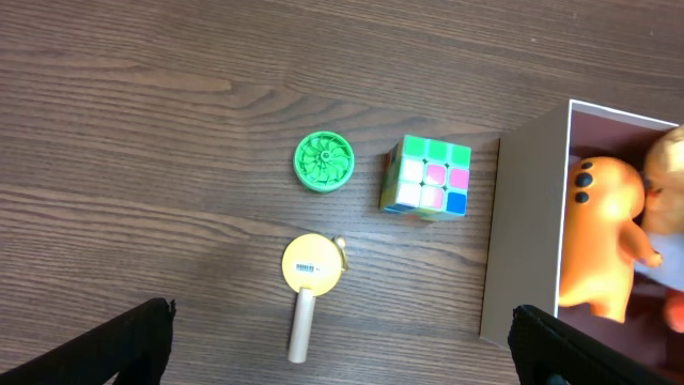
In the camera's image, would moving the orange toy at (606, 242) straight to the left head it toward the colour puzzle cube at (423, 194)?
yes
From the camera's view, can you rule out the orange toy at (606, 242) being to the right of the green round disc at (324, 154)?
no
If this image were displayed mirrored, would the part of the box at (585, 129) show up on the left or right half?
left
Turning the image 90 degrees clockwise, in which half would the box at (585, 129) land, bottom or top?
bottom
